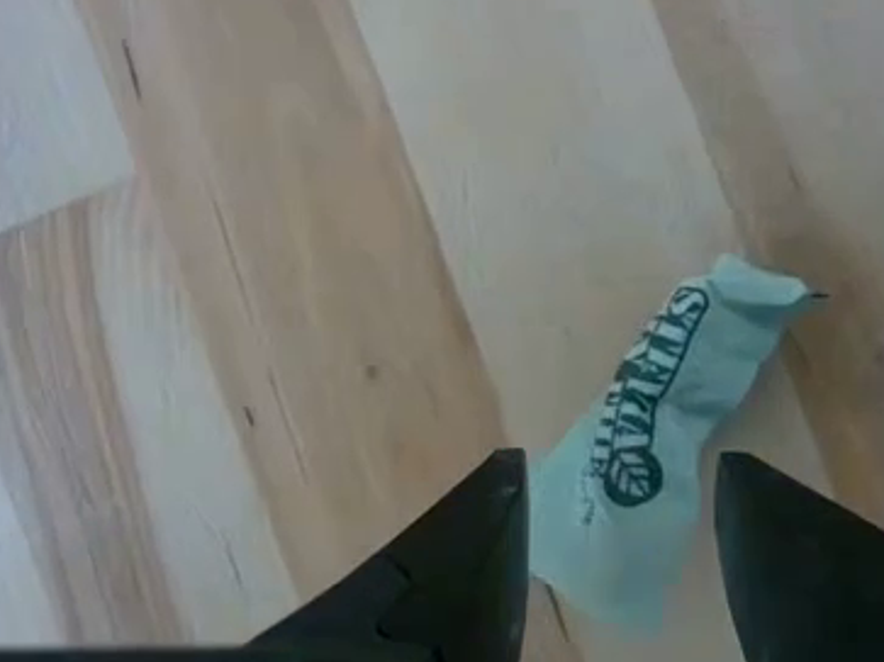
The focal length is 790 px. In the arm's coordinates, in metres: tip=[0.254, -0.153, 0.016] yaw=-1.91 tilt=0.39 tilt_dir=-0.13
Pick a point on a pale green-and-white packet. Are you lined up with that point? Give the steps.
Pale green-and-white packet: pixel (656, 429)
Going straight down, the gripper lands at: (625, 486)
Gap right in the image ≈ 0.005 m
Gap up in the image ≈ 0.008 m
Image right, in the arm's axes = (cos(yaw), sin(yaw)) = (cos(-1.91), sin(-1.91)) = (-0.333, -0.943)
Image up, in the arm's axes = (-sin(yaw), cos(yaw)) = (0.943, -0.333)
Move = gap right × image right + gap up × image up = 0.005 × (-0.333, -0.943) + 0.008 × (0.943, -0.333) = (0.006, -0.007) m
Goal = tip + move = (0.254, -0.153) + (0.006, -0.007) = (0.260, -0.160) m
Length of the move = √(0.006² + (-0.007)²) = 0.009 m
Lined up (within 0.02 m)? 0.009 < 0.02, so yes
